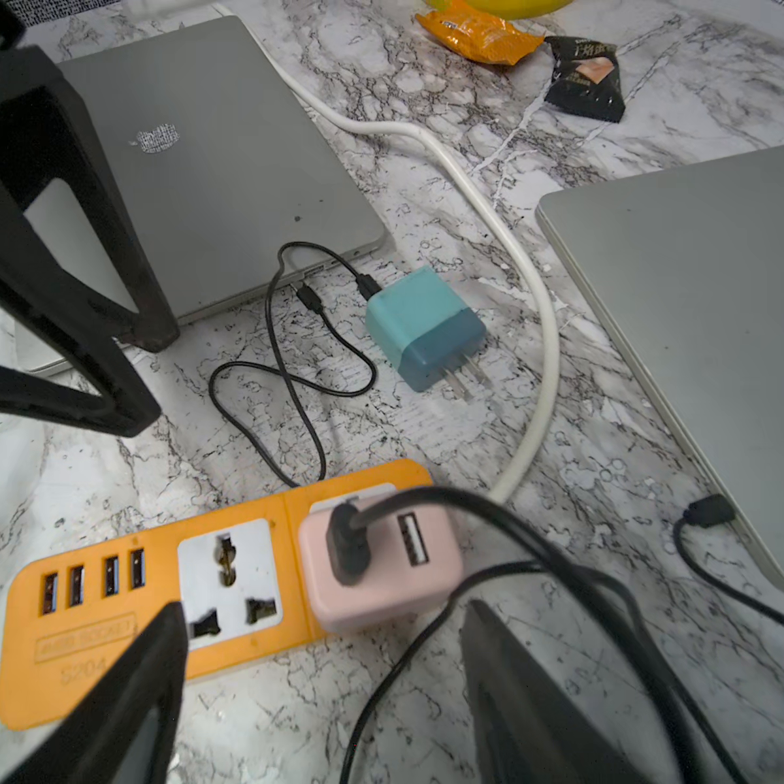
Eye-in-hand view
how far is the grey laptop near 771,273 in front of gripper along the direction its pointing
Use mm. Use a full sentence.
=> The remaining forward travel before the fingers are even with the grey laptop near 771,273 is 171mm.
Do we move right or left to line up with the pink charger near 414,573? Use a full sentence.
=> Measured against the claw, the pink charger near 414,573 lies right.
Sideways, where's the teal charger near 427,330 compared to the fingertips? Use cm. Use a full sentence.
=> The side offset from the fingertips to the teal charger near 427,330 works out to 4.6cm right.
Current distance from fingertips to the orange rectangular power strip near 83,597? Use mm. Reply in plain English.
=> Straight-line range from the fingertips to the orange rectangular power strip near 83,597: 108mm.
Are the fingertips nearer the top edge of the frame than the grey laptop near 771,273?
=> No.
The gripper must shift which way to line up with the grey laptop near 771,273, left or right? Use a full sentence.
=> Horizontally, the grey laptop near 771,273 is offset from the gripper to the right.
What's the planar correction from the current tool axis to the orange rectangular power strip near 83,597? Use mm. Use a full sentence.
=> The alignment correction needed for the orange rectangular power strip near 83,597 in the tool frame is 87mm left and 45mm down.
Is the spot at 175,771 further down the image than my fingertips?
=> Yes.
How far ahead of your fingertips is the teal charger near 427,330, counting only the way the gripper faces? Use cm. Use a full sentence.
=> Moving straight along its axis, the tool tip reaches the level of the teal charger near 427,330 after 13.5cm.
